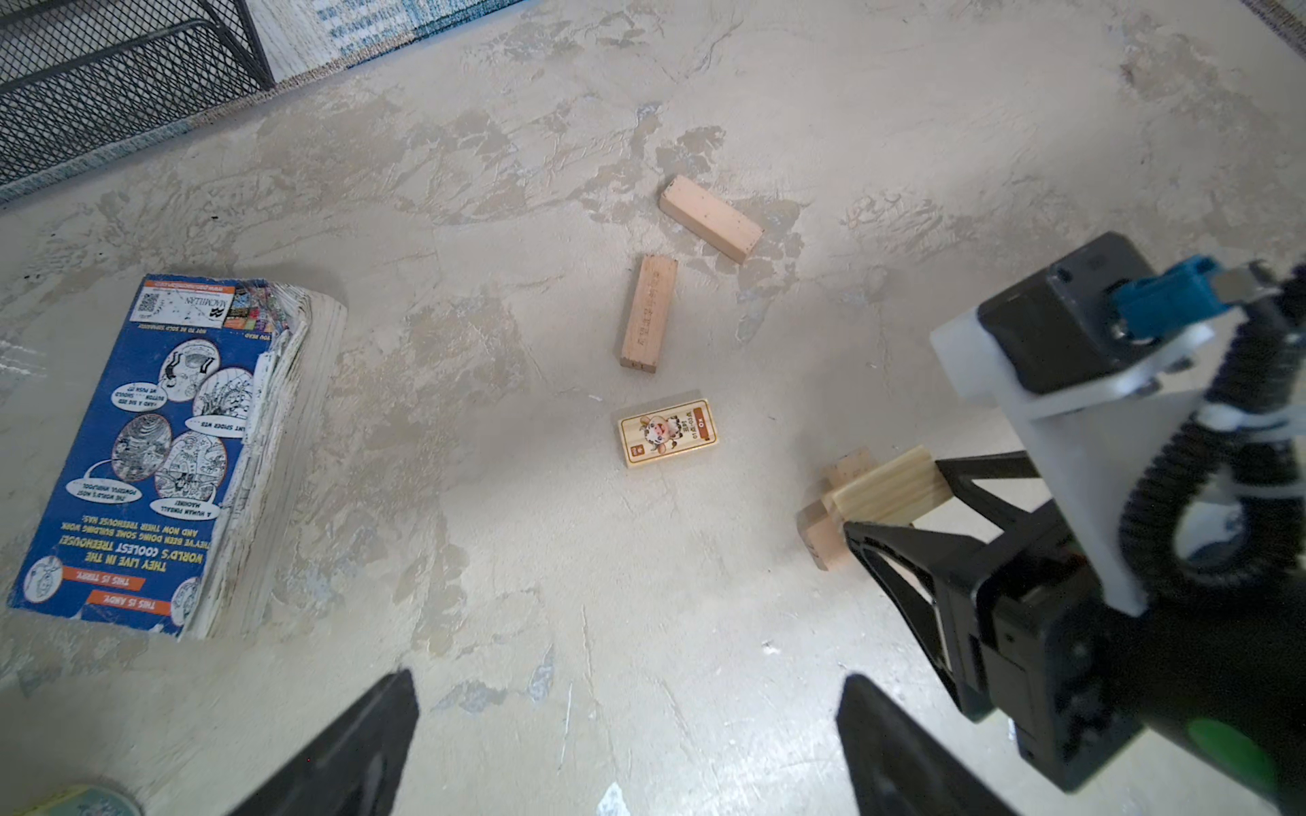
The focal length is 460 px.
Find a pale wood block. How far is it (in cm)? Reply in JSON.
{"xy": [691, 205], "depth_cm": 33.0}
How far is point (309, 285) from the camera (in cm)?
33.2
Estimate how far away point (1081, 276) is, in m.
0.12
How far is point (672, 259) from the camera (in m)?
0.33
